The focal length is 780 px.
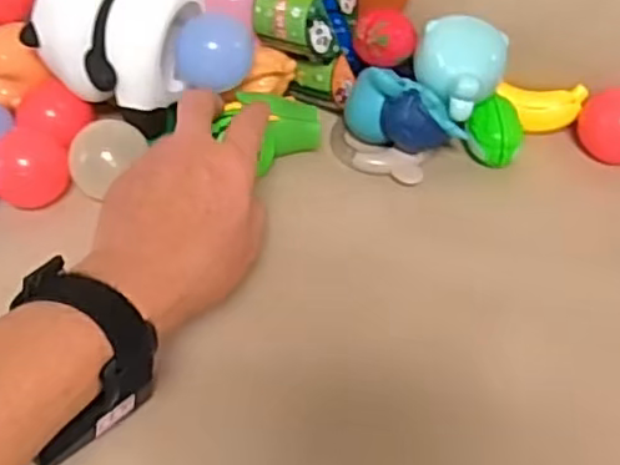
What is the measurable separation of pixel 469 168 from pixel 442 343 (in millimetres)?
146

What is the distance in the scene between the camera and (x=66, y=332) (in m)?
0.322

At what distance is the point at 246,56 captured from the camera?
0.510 m

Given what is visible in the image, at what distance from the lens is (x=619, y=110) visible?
22.47 inches

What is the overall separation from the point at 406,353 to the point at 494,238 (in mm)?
107

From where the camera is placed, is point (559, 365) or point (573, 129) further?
point (573, 129)

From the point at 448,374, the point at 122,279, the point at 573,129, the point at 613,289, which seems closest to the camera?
the point at 122,279

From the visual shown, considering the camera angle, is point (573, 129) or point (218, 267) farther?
point (573, 129)

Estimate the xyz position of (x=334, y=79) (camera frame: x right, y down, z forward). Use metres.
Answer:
(0.017, -0.112, 0.557)

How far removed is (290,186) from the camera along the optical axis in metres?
0.515

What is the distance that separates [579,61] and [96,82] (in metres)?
0.354

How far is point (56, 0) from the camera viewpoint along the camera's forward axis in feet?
1.625

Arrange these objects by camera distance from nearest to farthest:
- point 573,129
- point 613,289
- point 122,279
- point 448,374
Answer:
point 122,279, point 448,374, point 613,289, point 573,129

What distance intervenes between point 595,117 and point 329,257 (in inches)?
9.15

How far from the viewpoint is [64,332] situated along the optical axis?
32.1 centimetres

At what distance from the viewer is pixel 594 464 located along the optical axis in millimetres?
435

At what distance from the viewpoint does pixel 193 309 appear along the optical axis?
0.393 meters

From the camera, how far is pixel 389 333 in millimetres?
468

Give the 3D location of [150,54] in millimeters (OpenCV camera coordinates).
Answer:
(-103, -115, 485)

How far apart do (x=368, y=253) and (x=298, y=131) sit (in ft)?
0.333

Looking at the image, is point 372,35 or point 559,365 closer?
point 559,365

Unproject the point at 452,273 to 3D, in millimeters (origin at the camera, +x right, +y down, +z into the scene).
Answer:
(86, 24, 492)

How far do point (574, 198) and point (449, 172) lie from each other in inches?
3.56
